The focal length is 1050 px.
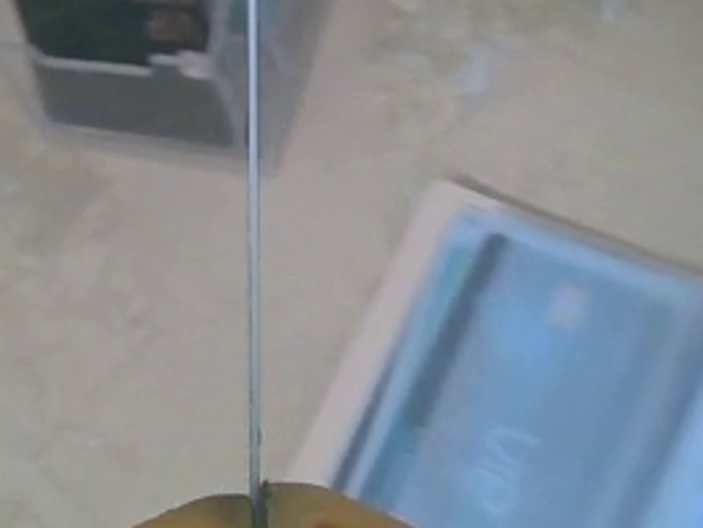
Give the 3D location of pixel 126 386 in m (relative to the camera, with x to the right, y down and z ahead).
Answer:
(-0.073, 0.039, 0.336)

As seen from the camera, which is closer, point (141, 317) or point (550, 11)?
point (550, 11)

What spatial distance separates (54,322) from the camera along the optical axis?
0.356 m

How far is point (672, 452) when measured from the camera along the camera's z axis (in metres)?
0.258

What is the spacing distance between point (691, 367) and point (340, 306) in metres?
0.099

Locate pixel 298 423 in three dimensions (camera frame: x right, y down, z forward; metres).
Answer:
(-0.016, 0.045, 0.306)

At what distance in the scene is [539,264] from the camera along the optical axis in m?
0.284

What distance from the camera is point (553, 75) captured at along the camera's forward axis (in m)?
0.305

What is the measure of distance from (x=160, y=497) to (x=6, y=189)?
0.457 feet

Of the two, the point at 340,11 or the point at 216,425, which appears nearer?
the point at 216,425

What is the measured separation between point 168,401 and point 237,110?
9.4 centimetres

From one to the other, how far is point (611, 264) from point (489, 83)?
69mm

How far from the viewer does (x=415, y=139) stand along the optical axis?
1.042ft

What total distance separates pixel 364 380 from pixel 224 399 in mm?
48

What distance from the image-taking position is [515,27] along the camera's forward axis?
315mm

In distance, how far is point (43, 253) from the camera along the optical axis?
1.206ft

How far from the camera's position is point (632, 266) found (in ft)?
0.908

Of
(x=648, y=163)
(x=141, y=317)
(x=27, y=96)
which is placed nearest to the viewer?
(x=648, y=163)

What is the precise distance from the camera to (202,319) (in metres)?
0.331

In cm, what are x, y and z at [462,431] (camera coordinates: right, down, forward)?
(2.8, 4.2, 27.8)

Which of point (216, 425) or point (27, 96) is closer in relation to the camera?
point (216, 425)

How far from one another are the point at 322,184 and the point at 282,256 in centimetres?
2.6

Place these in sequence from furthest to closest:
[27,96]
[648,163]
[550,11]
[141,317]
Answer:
1. [27,96]
2. [141,317]
3. [550,11]
4. [648,163]
